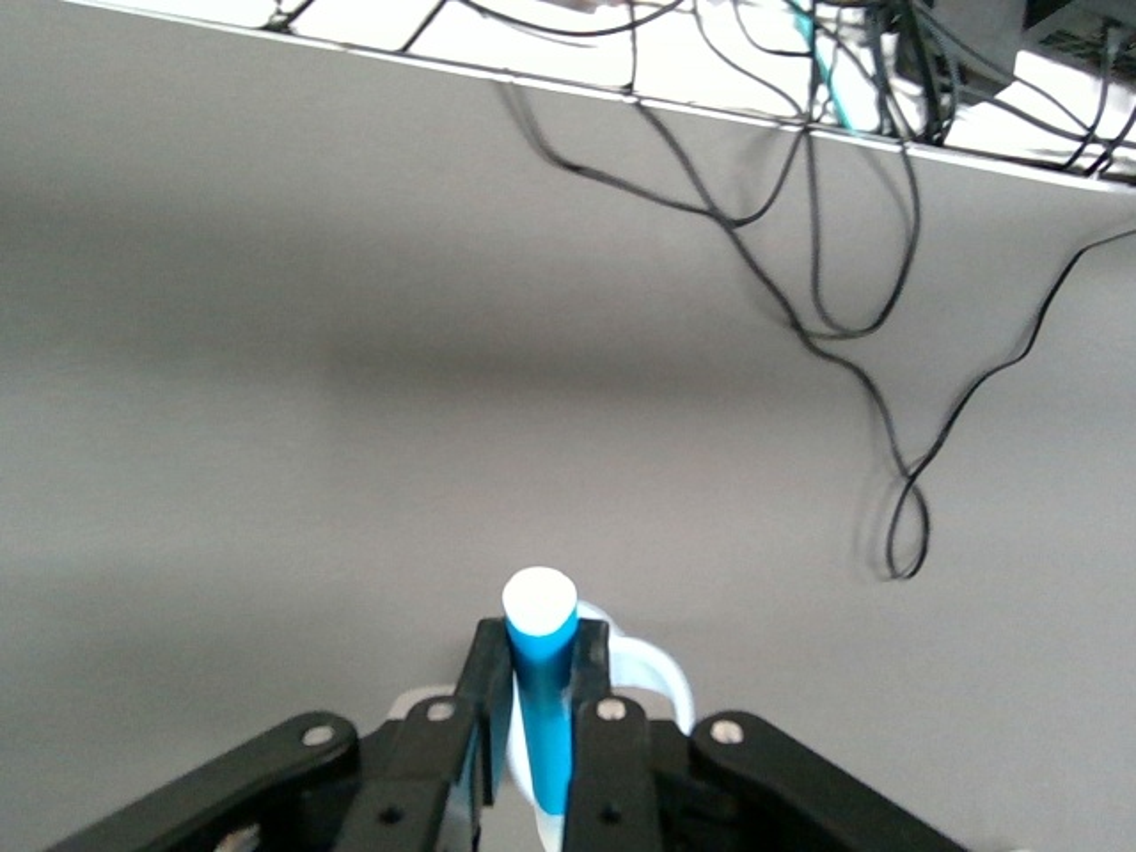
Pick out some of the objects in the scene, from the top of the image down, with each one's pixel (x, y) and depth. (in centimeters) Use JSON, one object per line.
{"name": "black cable", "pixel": [875, 29], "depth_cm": 50.2}
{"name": "black cable", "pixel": [920, 50], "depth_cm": 50.6}
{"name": "black cable", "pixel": [520, 110], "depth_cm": 42.5}

